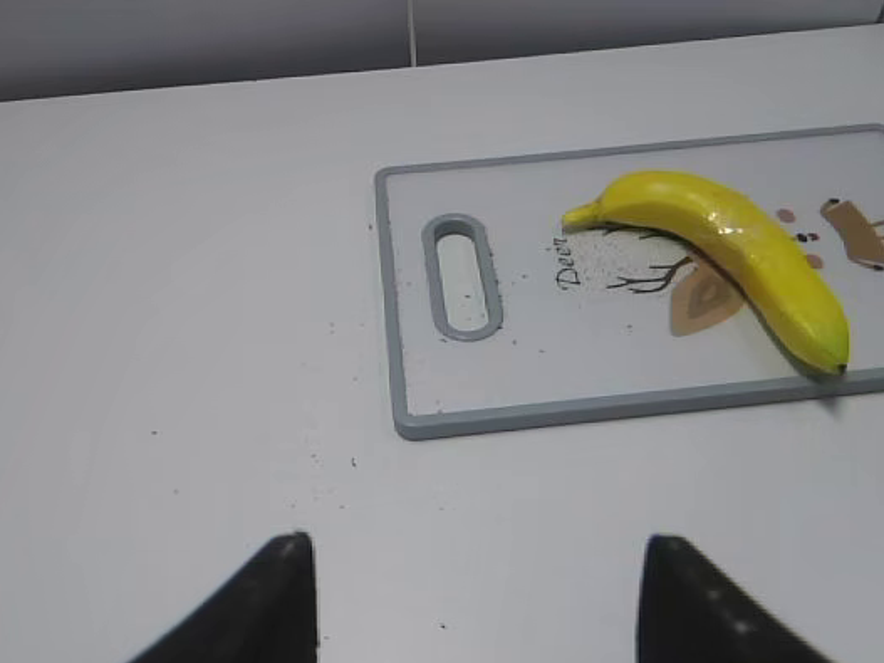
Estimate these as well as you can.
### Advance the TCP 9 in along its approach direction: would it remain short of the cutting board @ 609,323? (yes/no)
yes

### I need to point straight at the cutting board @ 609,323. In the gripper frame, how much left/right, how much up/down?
Move 7.9 cm right and 6.1 cm down.

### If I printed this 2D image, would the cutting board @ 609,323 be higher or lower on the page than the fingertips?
In the 2D image, the cutting board @ 609,323 appears higher than the fingertips.

